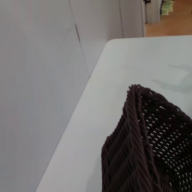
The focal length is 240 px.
[INFO] the surface at (82, 160)/the pale wall at (25, 80) farther from lens: The surface at (82, 160)
[INFO] sensor-to-surface at (6, 122) distance: 14.9 inches
[INFO] measured distance the surface at (45, 130) to the pale wall at (25, 80): 4.7 inches
[INFO] the surface at (98, 41) range from camera: 29.7 inches
[INFO] depth reading for the surface at (45, 130): 19.0 inches
